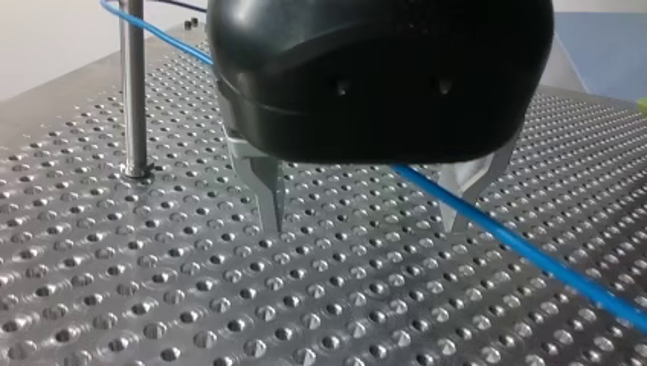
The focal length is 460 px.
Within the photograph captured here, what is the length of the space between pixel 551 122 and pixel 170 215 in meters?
0.455

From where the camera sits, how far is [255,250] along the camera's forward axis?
239 millimetres

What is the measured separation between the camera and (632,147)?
505 millimetres

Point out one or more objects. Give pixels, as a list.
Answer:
- blue cable [518,247]

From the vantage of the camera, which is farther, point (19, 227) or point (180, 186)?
point (180, 186)

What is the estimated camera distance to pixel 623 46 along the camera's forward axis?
967mm

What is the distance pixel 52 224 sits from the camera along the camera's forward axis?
23.0 cm

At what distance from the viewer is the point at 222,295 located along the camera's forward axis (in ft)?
0.681

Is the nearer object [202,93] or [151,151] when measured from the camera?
[151,151]

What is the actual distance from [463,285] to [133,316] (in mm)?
159

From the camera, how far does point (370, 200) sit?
30.6cm

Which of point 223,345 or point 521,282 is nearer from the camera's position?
point 223,345

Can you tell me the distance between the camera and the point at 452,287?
0.788ft

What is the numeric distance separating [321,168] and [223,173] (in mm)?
70

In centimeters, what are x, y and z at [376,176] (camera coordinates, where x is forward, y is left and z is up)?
(33.9, -3.5, 1.6)

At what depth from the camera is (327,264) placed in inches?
9.44

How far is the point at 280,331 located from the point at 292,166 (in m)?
0.160

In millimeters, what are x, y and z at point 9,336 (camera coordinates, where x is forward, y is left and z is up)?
(171, 118, -51)
